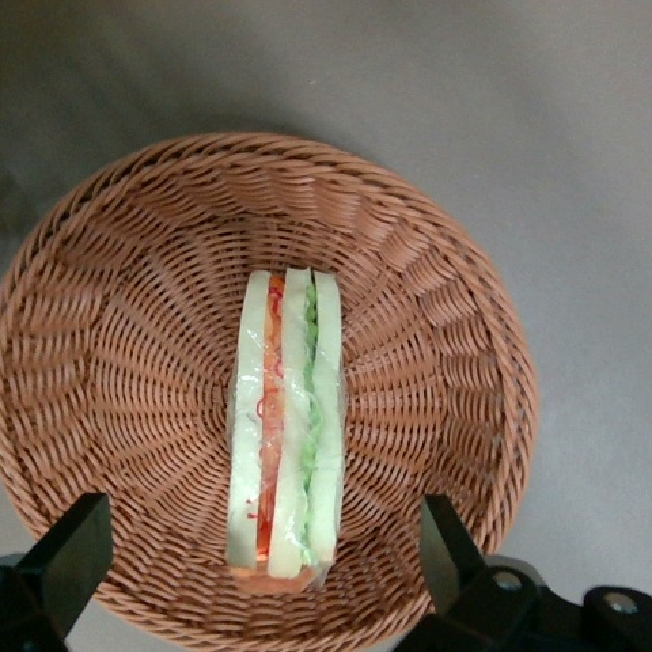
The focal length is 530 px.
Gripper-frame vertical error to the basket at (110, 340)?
Up 2.3 centimeters.
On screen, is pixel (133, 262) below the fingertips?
No.
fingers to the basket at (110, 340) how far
Around 18.8 centimeters.
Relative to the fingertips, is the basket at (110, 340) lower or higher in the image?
Higher.
